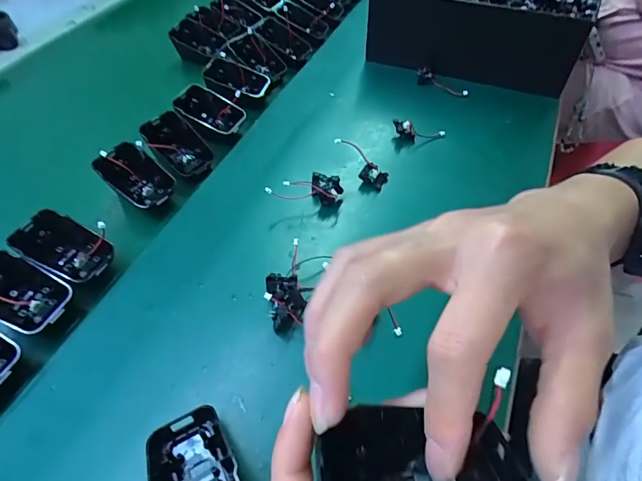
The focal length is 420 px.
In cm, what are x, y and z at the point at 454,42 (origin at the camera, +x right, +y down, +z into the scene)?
(15.2, -22.5, 47.6)

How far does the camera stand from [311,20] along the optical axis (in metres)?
0.60

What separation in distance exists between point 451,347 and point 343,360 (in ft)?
0.12

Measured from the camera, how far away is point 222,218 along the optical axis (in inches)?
15.20

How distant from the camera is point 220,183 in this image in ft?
1.35

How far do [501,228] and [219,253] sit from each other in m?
0.26

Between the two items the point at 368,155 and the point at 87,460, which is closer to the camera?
the point at 87,460

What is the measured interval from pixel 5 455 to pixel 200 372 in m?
0.13

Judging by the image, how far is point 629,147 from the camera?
32.8 centimetres

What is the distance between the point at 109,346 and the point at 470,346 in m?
0.28

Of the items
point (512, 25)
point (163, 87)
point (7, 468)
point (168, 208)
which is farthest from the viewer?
point (163, 87)

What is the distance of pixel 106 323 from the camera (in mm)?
329

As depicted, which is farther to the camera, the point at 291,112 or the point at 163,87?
the point at 163,87

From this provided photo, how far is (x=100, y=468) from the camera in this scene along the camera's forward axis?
258 mm

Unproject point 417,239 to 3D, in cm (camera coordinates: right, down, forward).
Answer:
(3.7, 0.0, 16.2)

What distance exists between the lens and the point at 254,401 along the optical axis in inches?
10.81

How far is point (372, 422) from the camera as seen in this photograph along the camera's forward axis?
0.16 m

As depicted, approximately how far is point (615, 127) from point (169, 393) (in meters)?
0.86

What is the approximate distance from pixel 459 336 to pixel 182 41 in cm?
56.7

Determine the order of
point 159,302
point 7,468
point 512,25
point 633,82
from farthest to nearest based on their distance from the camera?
point 633,82 > point 512,25 > point 159,302 > point 7,468

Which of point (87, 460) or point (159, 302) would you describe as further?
point (159, 302)

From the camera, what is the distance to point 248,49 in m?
0.53

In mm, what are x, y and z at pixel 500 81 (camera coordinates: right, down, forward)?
(209, -185, 490)
